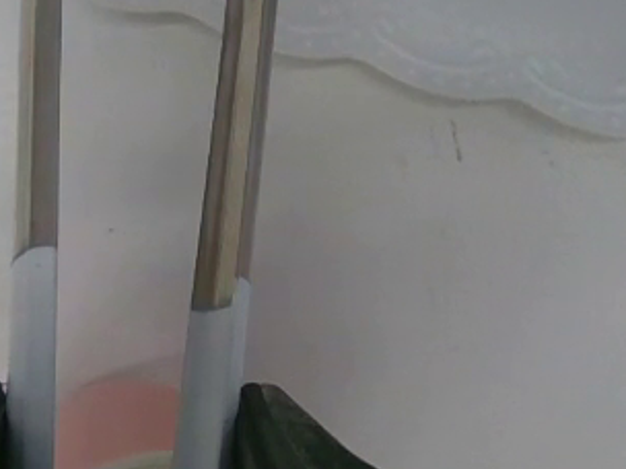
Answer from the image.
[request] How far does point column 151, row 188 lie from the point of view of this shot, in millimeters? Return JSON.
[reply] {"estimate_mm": 281}
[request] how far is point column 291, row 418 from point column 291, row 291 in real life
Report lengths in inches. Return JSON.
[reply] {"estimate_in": 7.1}
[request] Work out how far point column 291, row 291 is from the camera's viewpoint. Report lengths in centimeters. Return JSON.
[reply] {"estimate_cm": 30.0}
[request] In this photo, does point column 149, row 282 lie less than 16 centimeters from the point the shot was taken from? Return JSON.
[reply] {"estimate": false}
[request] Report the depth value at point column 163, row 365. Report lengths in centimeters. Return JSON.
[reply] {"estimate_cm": 28.7}
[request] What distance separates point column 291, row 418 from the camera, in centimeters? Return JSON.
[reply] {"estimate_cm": 11.9}
